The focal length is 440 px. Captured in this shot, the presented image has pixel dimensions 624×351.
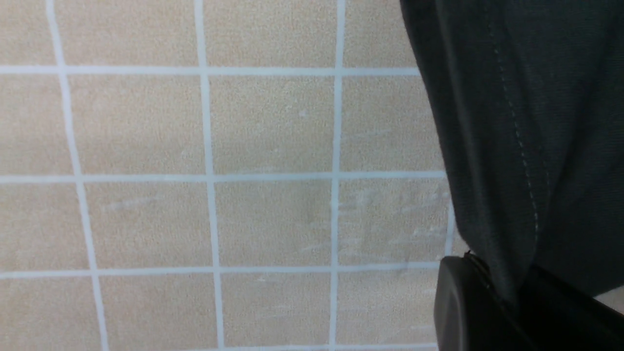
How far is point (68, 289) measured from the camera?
0.176 m

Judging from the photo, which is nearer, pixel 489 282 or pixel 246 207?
pixel 489 282

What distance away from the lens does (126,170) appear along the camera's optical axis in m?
0.163

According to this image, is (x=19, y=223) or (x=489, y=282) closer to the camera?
(x=489, y=282)

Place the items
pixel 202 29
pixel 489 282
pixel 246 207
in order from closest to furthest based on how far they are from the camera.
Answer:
pixel 489 282 → pixel 202 29 → pixel 246 207

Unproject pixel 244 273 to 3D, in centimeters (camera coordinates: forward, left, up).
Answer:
(18.0, 2.8, -3.8)

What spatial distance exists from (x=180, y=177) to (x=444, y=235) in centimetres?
10.8

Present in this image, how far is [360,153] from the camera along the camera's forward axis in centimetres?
16.8

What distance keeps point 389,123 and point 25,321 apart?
165 millimetres

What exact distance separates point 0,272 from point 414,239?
16.3 cm

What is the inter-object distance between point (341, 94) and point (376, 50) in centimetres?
2.0

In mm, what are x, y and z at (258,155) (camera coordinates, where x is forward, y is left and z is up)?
(165, 21, 10)

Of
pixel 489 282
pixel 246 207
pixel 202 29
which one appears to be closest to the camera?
pixel 489 282

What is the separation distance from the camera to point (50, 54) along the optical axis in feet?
0.487

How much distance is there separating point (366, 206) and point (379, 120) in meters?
0.035

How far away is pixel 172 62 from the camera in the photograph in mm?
153

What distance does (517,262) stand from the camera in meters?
0.111

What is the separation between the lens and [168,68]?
0.153 metres

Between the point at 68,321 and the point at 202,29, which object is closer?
the point at 202,29

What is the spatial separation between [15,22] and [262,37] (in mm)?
80

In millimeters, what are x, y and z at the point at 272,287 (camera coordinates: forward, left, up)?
(183, 17, -44)

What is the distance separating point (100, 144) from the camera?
159 millimetres

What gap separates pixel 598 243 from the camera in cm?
17.1
